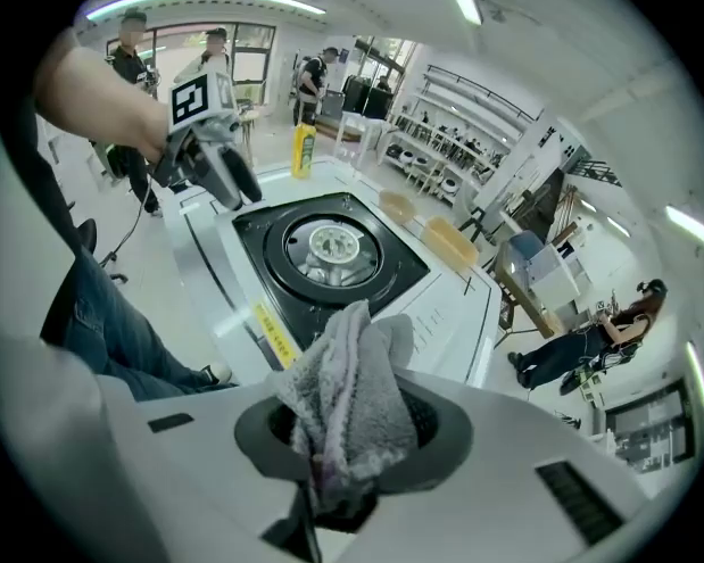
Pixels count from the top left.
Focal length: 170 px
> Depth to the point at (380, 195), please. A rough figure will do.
0.4 m
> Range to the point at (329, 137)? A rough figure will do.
3.3 m
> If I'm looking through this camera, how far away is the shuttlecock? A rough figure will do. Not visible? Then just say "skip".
skip
